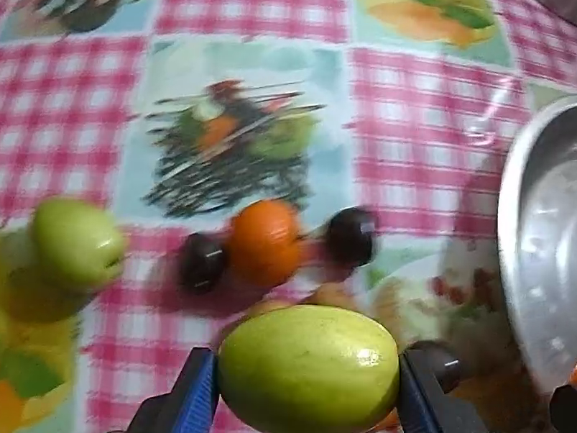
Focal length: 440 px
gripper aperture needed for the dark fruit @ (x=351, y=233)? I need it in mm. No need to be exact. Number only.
23
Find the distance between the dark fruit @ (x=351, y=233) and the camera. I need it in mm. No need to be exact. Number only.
195
